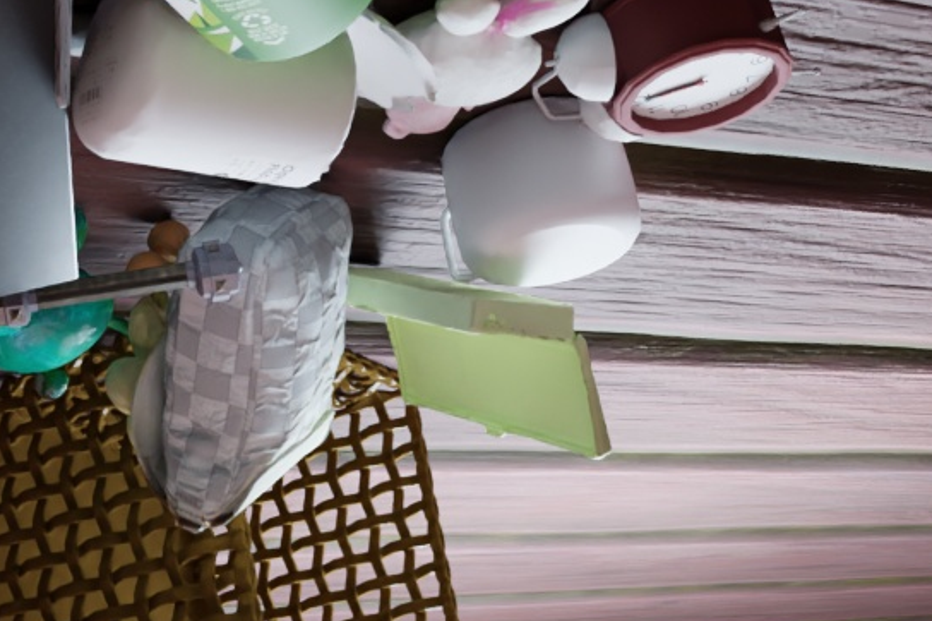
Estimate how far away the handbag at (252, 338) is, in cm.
82.6
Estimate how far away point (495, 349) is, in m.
0.830
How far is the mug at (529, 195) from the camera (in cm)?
81.2
